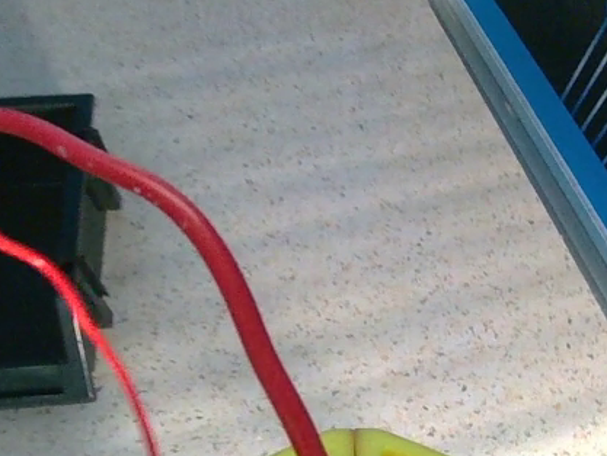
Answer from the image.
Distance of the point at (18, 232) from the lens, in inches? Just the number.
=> 15.9
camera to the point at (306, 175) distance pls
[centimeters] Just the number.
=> 43.6
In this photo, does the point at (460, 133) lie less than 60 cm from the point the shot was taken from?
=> Yes.
